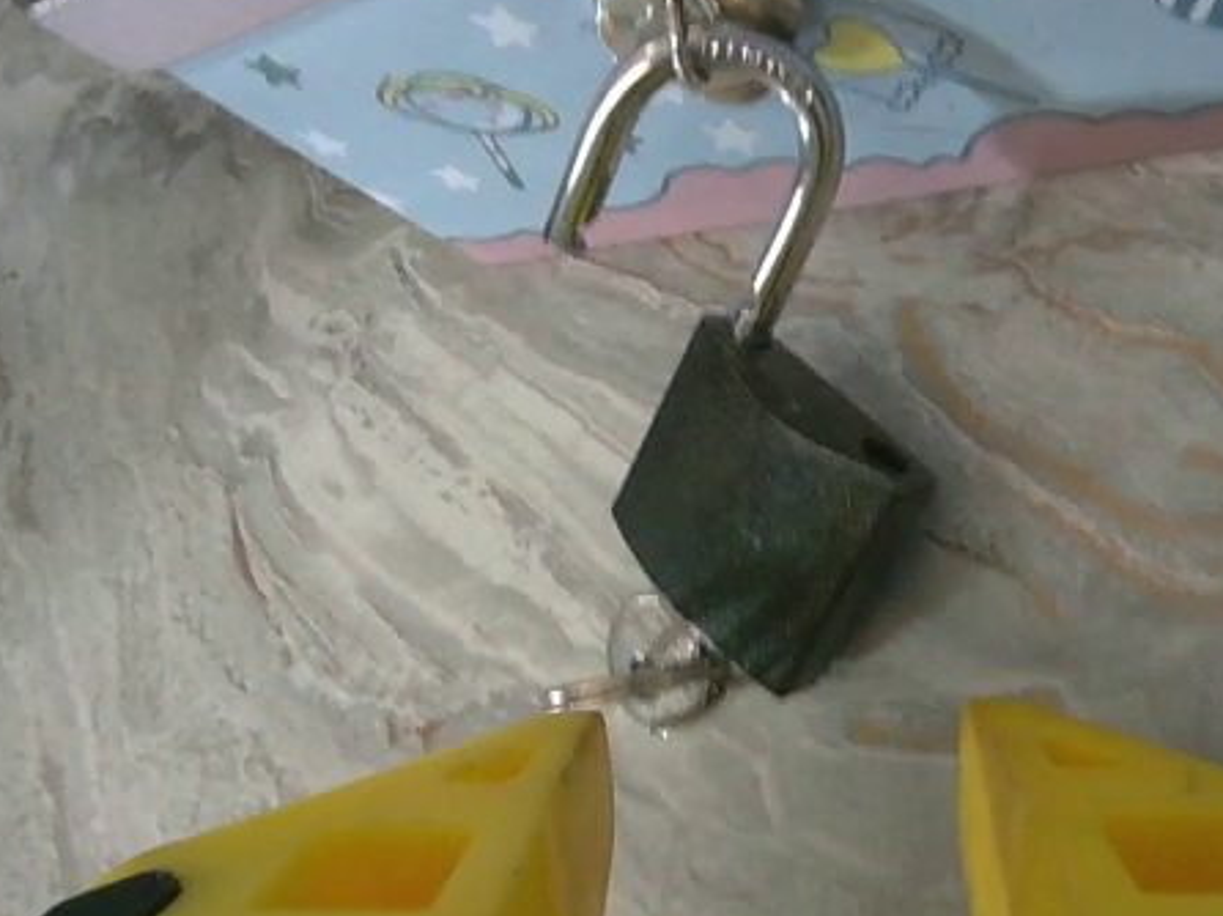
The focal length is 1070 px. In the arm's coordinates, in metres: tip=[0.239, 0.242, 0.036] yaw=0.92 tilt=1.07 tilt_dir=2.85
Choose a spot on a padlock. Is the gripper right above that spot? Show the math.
Padlock: at (766, 505)
Where the gripper would land: (898, 788)
Error right in the image ~ -0.002 m
Error up in the image ~ 0.025 m
Image right, in the arm's axes = (cos(yaw), sin(yaw)) = (cos(0.92), sin(0.92)) = (0.606, 0.796)
Image up, in the arm's axes = (-sin(yaw), cos(yaw)) = (-0.796, 0.606)
Move = error right * image right + error up * image up = -0.002 * (0.606, 0.796) + 0.025 * (-0.796, 0.606) = (-0.021, 0.014) m
Goal = tip + move = (0.239, 0.242) + (-0.021, 0.014) = (0.218, 0.256) m
Length of the move = sqrt((-0.021)**2 + 0.014**2) = 0.025 m
Lined up (within 0.02 m)? 0.025 >= 0.02, so no
